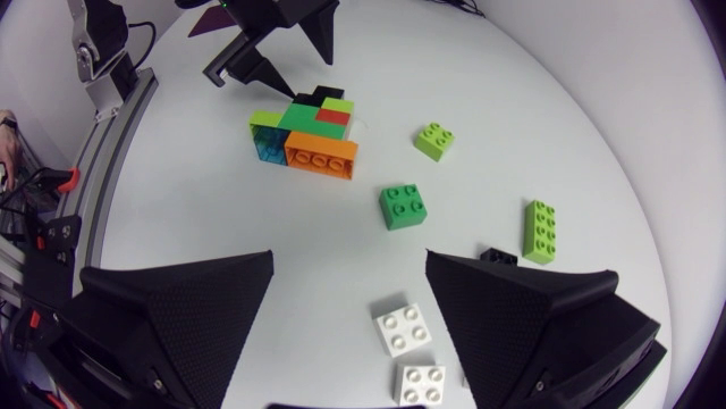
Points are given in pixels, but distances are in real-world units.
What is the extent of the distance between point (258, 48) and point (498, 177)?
1.376ft

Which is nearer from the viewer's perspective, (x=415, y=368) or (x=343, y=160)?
(x=415, y=368)

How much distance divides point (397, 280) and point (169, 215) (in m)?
0.22

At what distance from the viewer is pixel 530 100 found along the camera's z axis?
36.9 centimetres

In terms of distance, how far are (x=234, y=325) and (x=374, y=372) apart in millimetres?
131

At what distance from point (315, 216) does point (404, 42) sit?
38.0 cm

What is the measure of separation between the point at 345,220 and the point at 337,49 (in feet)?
1.00

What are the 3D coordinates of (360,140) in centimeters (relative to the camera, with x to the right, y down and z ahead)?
(0.7, -5.4, 27.1)

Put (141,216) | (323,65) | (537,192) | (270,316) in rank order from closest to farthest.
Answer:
(270,316) < (141,216) < (537,192) < (323,65)

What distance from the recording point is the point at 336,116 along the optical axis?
0.24 m

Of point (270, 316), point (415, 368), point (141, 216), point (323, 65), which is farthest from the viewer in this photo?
point (323, 65)

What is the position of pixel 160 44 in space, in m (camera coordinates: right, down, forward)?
(-0.466, -0.354, 0.417)

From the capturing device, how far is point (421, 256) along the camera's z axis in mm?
207

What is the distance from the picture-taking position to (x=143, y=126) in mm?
266

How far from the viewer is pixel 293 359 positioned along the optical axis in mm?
155

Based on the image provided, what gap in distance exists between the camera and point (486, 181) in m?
0.26

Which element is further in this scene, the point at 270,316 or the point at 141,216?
the point at 141,216

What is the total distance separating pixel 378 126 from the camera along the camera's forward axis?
28.4 centimetres

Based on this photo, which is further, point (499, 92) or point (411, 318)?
point (499, 92)

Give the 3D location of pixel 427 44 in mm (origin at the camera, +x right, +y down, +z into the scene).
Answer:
(142, -282, 426)

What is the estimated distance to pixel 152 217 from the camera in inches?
7.92

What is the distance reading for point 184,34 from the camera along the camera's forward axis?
438 mm

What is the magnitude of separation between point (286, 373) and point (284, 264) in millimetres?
87
